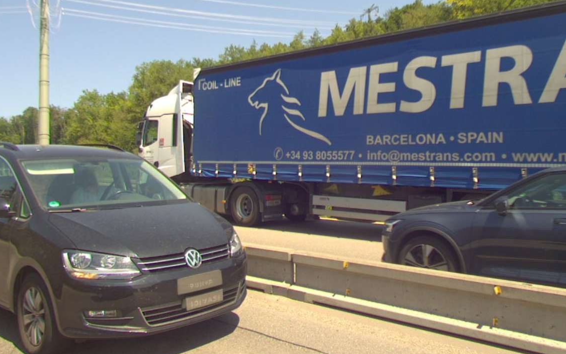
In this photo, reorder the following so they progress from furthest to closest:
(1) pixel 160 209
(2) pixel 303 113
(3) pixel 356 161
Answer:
1. (2) pixel 303 113
2. (3) pixel 356 161
3. (1) pixel 160 209

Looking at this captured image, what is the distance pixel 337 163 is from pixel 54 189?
18.4 ft

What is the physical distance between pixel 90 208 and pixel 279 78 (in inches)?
282

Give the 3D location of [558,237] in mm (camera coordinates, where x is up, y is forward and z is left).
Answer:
(-521, 4416, -2466)

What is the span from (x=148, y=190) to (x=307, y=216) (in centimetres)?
584

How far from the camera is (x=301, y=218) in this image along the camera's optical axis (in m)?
11.1

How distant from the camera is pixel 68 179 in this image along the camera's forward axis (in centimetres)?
617

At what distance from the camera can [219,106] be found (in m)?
14.1

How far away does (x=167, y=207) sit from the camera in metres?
5.23

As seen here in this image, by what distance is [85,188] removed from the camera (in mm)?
6293

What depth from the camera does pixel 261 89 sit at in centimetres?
1178

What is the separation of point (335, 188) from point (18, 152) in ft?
25.7

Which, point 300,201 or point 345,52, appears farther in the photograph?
point 300,201

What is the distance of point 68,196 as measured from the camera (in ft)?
20.3

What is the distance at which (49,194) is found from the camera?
6.08 meters

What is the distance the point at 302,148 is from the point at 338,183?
42.3 inches

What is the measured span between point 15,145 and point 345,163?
5.93 metres

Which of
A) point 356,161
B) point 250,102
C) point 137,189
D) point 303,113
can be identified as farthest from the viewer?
point 250,102

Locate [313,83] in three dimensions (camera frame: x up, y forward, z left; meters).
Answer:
(1.96, 10.61, -0.67)

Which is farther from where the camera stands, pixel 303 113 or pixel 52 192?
pixel 303 113

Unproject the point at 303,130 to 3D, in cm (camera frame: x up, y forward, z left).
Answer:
(99, 1083, -45)

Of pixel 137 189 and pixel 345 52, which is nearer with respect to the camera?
pixel 137 189

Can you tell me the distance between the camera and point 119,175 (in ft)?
19.3
